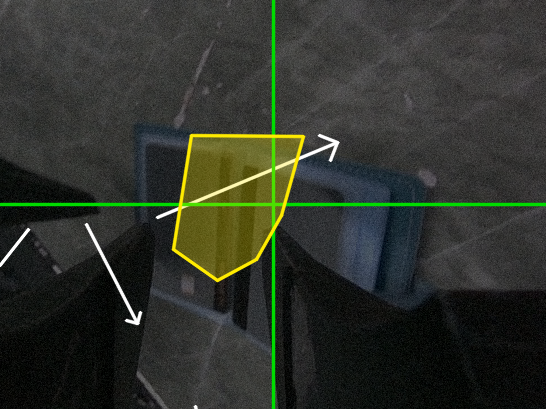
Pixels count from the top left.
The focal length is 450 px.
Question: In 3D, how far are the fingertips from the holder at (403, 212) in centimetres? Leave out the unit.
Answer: 7.5

